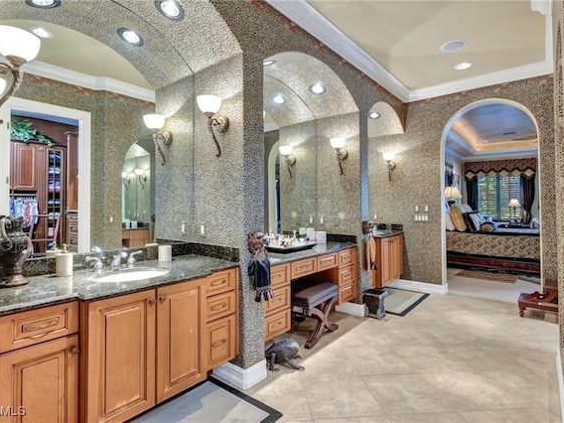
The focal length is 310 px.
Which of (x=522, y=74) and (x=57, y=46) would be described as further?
(x=522, y=74)

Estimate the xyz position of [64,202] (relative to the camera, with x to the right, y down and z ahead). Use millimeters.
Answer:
(-1638, -71, 2298)

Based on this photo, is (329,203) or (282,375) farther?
(329,203)

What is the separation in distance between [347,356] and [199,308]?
1.52m

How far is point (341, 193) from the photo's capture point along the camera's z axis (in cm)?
413

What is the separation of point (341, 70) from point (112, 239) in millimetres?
2920

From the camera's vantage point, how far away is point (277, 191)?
4.15 metres

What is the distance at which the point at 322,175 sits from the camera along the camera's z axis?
14.2ft

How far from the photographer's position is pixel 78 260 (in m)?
2.20

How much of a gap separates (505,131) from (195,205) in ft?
28.5

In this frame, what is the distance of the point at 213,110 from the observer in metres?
2.46

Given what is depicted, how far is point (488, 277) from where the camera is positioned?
5991mm

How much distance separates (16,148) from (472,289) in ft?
19.9

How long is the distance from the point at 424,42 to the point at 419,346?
10.5 ft

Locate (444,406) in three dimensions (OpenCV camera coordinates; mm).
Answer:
(1111, 1338, 2167)

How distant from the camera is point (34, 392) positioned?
1.47m

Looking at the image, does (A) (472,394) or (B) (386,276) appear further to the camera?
(B) (386,276)

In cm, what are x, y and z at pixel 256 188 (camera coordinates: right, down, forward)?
(-21, -19, 252)

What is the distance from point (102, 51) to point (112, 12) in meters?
0.35

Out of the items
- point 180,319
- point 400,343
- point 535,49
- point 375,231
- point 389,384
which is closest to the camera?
point 180,319

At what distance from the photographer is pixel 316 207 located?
4.37 metres

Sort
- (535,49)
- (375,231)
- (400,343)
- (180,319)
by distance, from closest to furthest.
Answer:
(180,319), (400,343), (535,49), (375,231)

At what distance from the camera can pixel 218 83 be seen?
2.59 metres
